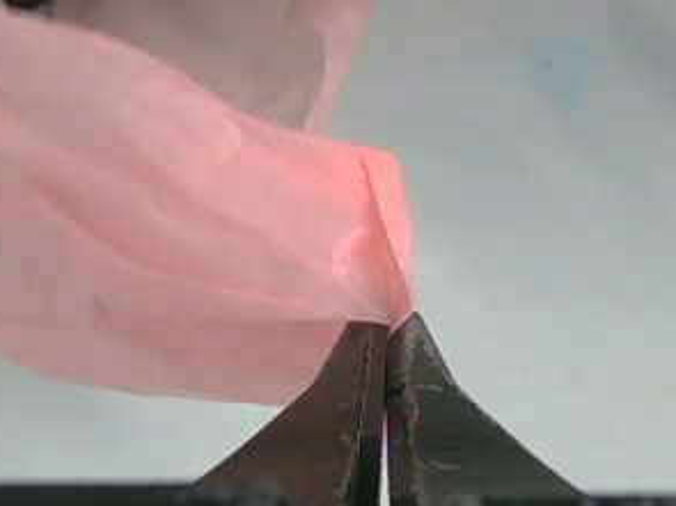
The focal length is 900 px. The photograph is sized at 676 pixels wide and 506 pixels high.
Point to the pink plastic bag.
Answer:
(113, 243)

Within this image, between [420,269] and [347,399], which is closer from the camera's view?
[347,399]

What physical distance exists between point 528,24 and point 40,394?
0.289m

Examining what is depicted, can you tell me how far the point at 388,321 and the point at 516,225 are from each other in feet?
0.966

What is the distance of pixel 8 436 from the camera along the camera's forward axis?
37.4 cm

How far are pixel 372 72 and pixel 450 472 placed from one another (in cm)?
36.1

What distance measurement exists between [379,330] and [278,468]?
5.4cm

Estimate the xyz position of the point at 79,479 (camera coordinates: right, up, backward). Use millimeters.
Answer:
(-105, -92, -375)

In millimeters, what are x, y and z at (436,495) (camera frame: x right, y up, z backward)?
(9, -21, -77)

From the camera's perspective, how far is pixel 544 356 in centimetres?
41.6

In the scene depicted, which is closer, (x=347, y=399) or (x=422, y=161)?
(x=347, y=399)

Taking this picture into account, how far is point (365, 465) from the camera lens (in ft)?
0.292

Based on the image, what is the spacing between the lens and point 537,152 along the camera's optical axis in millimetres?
435

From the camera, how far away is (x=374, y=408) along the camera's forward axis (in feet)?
0.348

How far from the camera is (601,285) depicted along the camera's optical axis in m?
0.428

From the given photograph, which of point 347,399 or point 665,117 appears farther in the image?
point 665,117

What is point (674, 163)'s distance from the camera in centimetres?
44.6

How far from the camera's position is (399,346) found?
0.129 meters
